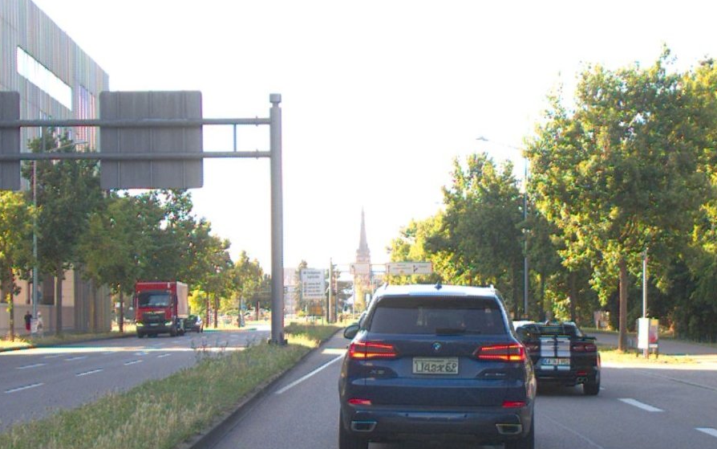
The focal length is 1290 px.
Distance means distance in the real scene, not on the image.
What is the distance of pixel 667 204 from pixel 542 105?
5.56m

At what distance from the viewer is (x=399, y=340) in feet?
38.8

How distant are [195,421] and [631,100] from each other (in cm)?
3160

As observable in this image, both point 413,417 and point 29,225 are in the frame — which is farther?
point 29,225

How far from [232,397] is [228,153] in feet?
77.9

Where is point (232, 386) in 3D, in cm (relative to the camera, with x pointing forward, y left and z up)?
(2075, 203, -249)

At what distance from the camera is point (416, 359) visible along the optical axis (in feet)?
38.7

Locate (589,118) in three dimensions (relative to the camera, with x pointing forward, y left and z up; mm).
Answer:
(43343, -7741, 3371)

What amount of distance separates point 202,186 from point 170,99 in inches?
113

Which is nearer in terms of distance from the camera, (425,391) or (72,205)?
(425,391)

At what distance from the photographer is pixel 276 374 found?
2618 centimetres

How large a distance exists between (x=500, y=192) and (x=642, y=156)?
106ft

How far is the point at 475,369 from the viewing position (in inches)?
464

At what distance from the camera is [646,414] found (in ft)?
63.2

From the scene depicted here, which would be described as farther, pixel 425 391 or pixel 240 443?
pixel 240 443

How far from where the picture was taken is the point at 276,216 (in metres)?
41.2

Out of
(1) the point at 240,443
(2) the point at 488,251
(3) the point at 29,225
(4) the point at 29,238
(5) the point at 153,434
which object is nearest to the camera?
(5) the point at 153,434

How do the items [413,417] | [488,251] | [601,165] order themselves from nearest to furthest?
1. [413,417]
2. [601,165]
3. [488,251]

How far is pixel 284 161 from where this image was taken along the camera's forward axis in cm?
4147

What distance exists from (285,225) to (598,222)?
10104 millimetres

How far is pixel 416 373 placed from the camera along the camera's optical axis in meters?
11.8

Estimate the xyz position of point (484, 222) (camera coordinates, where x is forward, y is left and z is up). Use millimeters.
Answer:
(70918, -6950, 133)

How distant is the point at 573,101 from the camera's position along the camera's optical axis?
43916 mm
